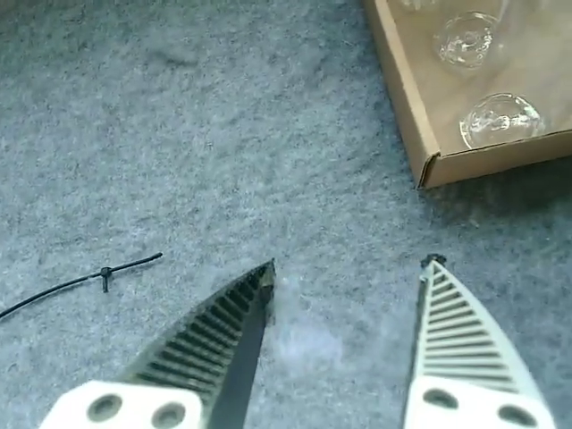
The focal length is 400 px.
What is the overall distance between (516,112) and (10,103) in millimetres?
314

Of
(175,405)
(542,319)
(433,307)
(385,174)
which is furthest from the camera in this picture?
(385,174)

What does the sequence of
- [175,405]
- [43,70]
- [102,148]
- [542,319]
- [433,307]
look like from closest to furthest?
[175,405]
[433,307]
[542,319]
[102,148]
[43,70]

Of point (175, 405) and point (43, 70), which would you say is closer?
point (175, 405)

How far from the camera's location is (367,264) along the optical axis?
198 mm

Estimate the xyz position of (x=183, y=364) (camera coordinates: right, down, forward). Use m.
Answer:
(-0.023, 0.033, 0.090)

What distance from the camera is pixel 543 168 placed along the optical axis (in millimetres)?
193

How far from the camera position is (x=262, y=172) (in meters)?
0.223

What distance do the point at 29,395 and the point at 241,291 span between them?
0.583ft

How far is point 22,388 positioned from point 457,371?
9.19 inches

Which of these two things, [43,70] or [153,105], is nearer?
[153,105]

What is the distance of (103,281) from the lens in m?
0.226

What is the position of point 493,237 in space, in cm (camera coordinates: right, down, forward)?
(9.8, 1.1, 19.0)

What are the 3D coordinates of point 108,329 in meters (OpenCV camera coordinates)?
(-0.095, 0.062, 0.218)

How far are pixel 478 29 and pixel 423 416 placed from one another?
21.4 cm

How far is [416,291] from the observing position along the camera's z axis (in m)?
0.190

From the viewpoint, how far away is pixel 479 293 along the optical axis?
0.185 m

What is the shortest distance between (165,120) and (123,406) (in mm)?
200

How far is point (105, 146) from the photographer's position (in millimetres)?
251

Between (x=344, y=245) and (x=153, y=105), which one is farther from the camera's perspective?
(x=153, y=105)

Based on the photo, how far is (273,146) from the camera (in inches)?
8.91

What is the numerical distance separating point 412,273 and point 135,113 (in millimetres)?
189

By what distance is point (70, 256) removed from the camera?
0.235 m
